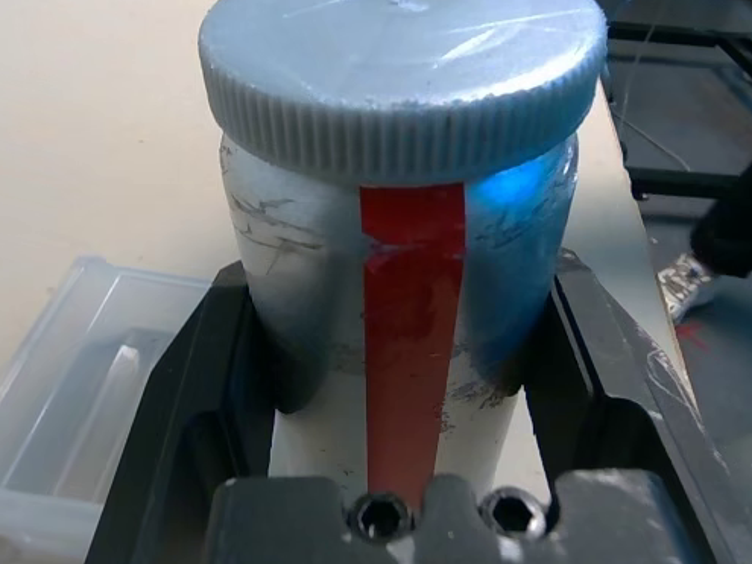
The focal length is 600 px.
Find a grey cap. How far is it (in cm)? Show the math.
Location: (445, 67)
Endpoints: (202, 66), (600, 66)
Span in the image = 600 - 202 = 398 px
Physical span ≈ 4.7 cm
Depth = focal length × physical span / span in the image = 600 × 4.7 / 398 = 7.1 cm
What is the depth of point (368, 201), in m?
0.069
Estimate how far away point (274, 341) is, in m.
0.096
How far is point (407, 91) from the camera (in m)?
0.063
